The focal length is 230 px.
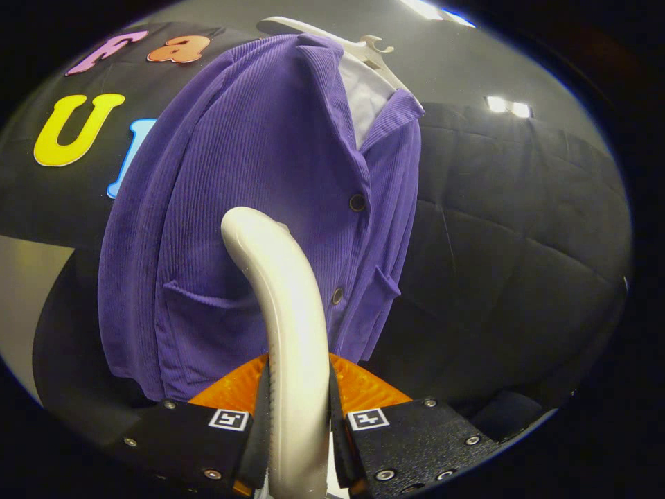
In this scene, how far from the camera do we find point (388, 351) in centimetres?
76.1

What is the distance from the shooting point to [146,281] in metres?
0.139

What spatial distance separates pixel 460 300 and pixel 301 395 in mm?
714

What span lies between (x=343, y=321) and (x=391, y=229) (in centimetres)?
16.5

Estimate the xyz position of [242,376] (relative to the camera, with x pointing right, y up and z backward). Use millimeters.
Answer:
(-45, -76, -94)

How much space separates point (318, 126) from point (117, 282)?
259mm

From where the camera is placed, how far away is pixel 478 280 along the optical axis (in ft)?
2.017

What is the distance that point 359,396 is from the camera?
0.272ft

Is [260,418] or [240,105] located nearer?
[260,418]

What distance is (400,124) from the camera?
0.859 feet

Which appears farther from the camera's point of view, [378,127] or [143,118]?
[143,118]

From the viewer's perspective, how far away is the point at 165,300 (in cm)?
14.7

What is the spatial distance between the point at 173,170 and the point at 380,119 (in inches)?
10.39

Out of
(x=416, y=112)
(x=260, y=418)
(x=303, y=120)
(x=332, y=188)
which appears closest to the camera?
(x=260, y=418)

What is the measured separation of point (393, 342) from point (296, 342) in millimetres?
777

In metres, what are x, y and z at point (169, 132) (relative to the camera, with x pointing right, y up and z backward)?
(-0.134, 0.120, -0.132)

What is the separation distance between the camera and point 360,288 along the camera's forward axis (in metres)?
0.291

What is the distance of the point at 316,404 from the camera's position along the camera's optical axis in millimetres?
83

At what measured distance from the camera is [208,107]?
0.444 ft

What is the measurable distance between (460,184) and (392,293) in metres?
0.624

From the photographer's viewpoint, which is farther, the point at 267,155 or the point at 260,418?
the point at 267,155

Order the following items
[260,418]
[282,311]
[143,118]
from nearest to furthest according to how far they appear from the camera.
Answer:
[260,418]
[282,311]
[143,118]

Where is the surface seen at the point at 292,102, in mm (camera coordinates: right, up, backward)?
(-32, 166, -177)
